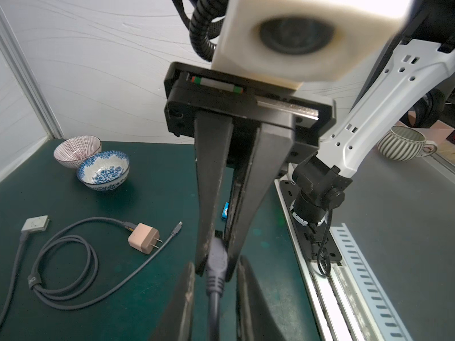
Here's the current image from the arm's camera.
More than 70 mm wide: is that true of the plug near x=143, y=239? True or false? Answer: false
